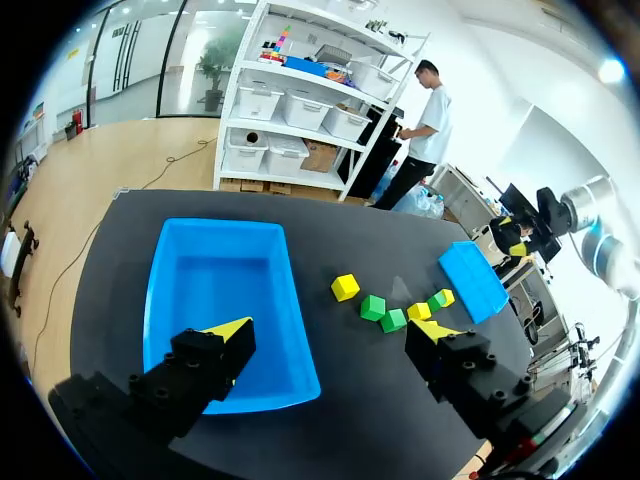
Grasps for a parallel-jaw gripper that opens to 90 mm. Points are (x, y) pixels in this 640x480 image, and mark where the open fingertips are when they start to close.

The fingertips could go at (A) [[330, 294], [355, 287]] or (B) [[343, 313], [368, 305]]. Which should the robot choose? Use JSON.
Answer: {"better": "A", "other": "misses"}

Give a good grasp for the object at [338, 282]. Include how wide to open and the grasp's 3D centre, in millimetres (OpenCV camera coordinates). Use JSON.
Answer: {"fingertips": [[334, 272], [354, 309]], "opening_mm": 73, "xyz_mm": [24, 75, 341]}

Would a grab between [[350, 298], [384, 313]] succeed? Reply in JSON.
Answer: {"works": false, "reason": "blocked"}

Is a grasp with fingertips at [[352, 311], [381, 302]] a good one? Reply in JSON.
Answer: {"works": true}

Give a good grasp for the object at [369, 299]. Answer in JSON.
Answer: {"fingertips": [[367, 290], [371, 332]]}

